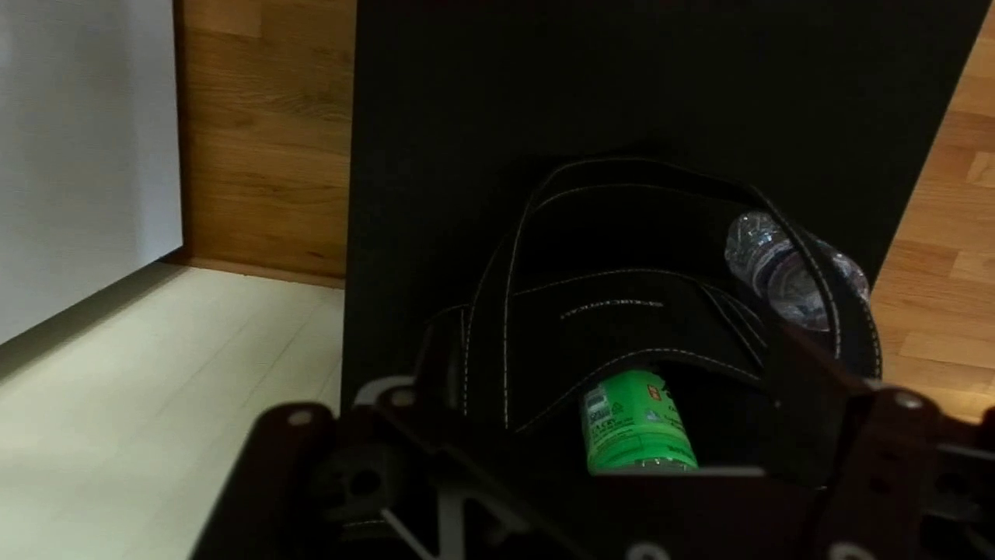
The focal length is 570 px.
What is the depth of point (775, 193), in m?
0.56
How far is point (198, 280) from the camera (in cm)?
103.3
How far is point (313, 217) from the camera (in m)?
1.05
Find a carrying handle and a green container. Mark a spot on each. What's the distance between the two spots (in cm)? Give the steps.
Carrying handle: at (645, 172), depth ≈ 52.4 cm
Green container: at (633, 420), depth ≈ 35.7 cm
Gap in the image plane ≈ 19.4 cm
Depth gap = 52.4 - 35.7 = 16.7 cm
Distance = √(gap in the image plane² + depth gap²) = √(19.4² + 16.7²) = 25.6 cm
